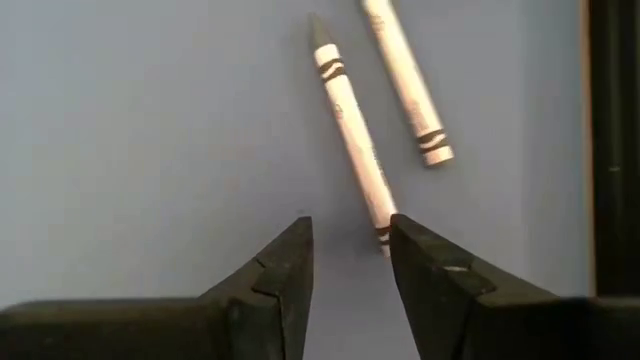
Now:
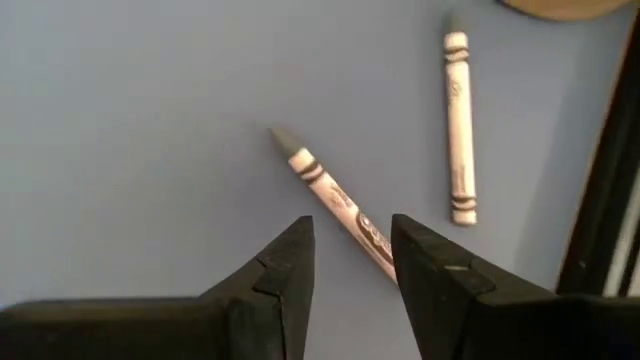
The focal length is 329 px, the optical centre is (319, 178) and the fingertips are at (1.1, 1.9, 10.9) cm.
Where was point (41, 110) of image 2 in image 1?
out of view
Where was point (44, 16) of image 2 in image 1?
out of view
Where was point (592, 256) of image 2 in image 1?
[623, 157]
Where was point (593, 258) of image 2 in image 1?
[623, 158]
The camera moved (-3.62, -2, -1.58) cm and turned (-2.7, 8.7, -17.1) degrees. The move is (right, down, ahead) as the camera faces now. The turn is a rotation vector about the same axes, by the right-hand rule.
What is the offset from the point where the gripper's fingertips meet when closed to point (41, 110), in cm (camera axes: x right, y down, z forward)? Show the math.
Match in image 1: out of view, so can't triangulate
Depth by eye ~ 10.7 cm
Right of the camera ~ -9.2 cm
Down from the camera ~ -2.2 cm
From the fingertips = (right, down, depth) - fingertips = (-9.2, -2.2, 10.7) - (1.1, 1.9, 10.9) = (-10.3, -4.1, -0.2) cm
Is that point where the fingertips would close? no
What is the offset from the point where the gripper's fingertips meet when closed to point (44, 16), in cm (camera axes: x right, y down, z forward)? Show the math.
Match in image 1: out of view, so can't triangulate
Depth by eye ~ 10.6 cm
Right of the camera ~ -9.0 cm
Down from the camera ~ -5.3 cm
From the fingertips = (right, down, depth) - fingertips = (-9.0, -5.3, 10.6) - (1.1, 1.9, 10.9) = (-10.1, -7.2, -0.3) cm
Is that point where the fingertips would close? no
